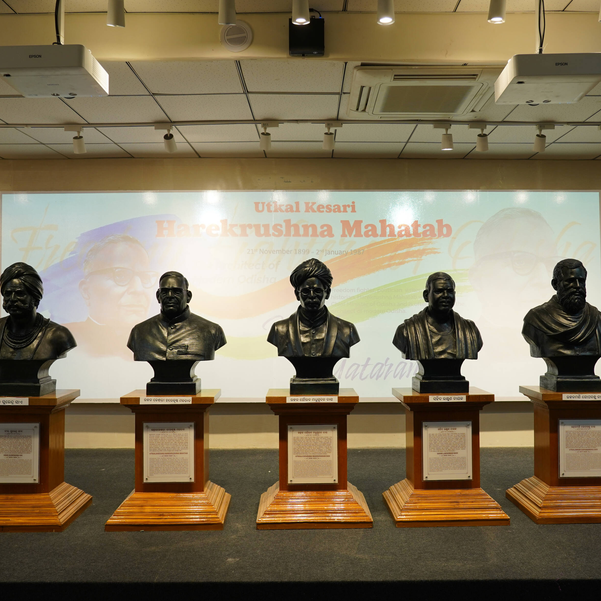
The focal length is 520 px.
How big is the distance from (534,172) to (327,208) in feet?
7.14

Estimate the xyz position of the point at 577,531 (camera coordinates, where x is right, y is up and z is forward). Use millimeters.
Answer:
(1678, -1400, 3153)

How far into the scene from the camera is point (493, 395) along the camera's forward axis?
3.36 metres

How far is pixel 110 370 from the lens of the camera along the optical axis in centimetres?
519

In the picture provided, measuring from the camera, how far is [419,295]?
5.26 metres

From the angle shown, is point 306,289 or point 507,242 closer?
point 306,289

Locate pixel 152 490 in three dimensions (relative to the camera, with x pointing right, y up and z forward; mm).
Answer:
(-958, -1234, 3355)

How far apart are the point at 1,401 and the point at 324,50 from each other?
302cm

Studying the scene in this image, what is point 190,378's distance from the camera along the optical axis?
341 cm

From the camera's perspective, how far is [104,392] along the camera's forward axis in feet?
17.0

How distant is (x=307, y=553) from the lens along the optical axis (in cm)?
285

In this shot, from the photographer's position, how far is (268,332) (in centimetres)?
502

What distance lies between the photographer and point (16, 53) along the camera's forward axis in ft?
8.75

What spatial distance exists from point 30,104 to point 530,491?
4.66 m

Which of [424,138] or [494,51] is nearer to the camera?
[494,51]

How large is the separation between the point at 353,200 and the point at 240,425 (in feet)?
8.34

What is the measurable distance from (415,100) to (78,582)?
3.80 m

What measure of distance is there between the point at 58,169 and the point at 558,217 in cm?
511

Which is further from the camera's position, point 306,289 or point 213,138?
point 213,138

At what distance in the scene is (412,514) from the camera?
10.7 ft

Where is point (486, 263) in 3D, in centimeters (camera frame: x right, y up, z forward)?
(187, 37, 526)
